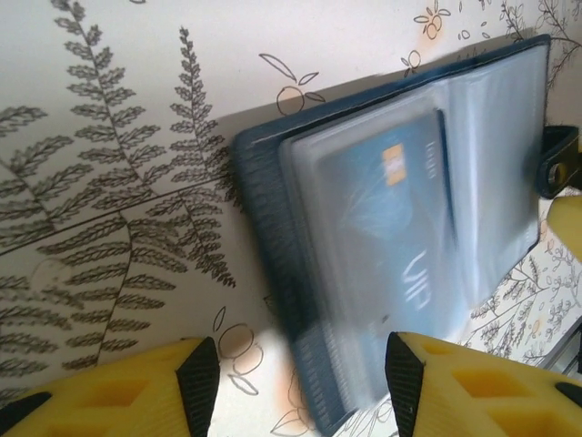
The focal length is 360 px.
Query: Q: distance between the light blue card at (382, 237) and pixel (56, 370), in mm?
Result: Around 87 mm.
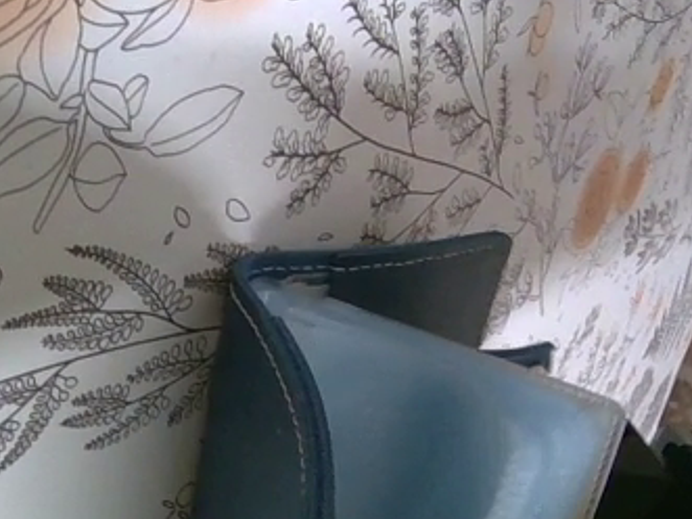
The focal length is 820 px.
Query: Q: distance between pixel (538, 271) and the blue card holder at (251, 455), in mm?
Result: Around 170 mm.
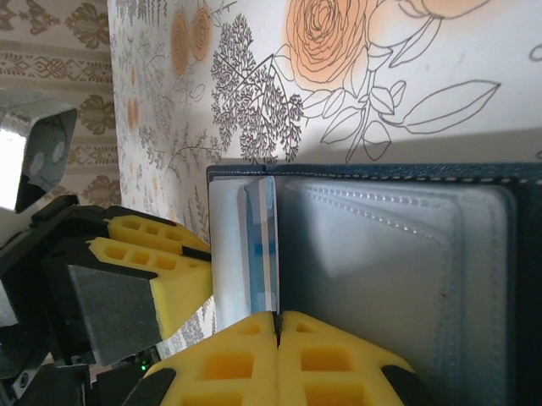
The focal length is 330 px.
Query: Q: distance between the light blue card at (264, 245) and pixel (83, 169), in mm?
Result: Around 580 mm.
